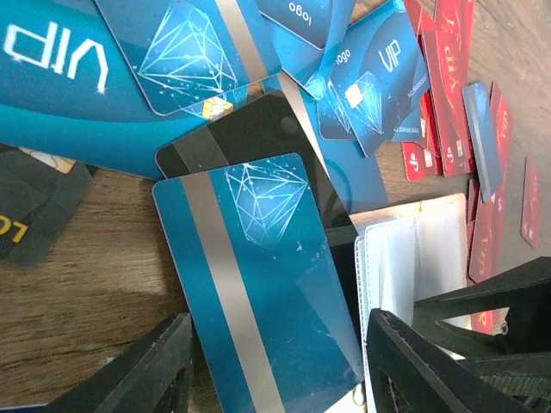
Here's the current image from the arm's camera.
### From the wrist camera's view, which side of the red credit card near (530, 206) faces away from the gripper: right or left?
Right.

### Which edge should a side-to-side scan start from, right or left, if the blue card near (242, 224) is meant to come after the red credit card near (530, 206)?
Right.

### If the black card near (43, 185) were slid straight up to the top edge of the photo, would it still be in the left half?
Yes.

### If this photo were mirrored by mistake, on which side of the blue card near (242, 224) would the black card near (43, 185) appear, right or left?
Right.

